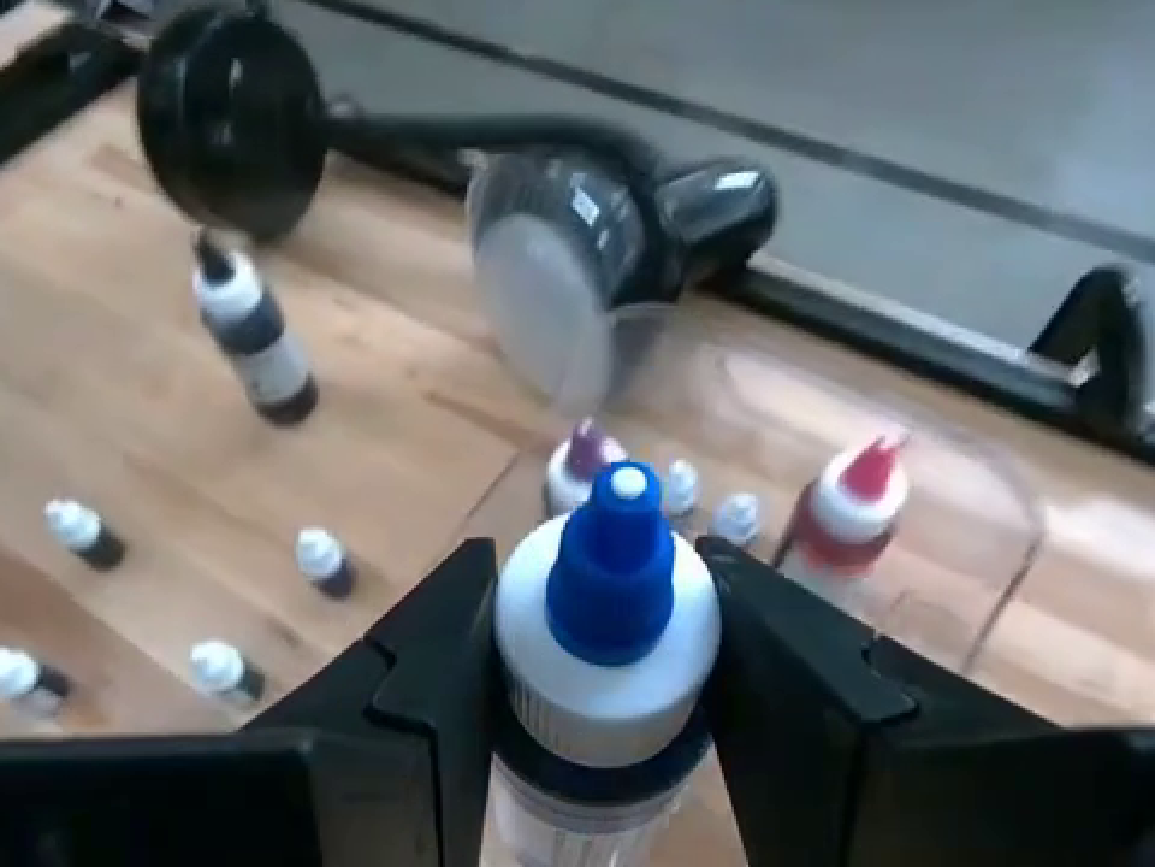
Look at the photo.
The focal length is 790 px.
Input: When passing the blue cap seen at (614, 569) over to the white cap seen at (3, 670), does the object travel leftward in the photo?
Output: yes
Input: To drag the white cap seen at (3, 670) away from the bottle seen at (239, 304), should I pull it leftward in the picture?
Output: yes
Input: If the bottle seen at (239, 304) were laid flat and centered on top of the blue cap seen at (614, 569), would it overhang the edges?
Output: yes
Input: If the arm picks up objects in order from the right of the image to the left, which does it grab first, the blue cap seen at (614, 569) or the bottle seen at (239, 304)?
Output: the blue cap
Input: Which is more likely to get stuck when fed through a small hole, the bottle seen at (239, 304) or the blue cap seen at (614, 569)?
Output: the bottle
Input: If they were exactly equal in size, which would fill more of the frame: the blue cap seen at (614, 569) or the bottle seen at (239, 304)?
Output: the blue cap
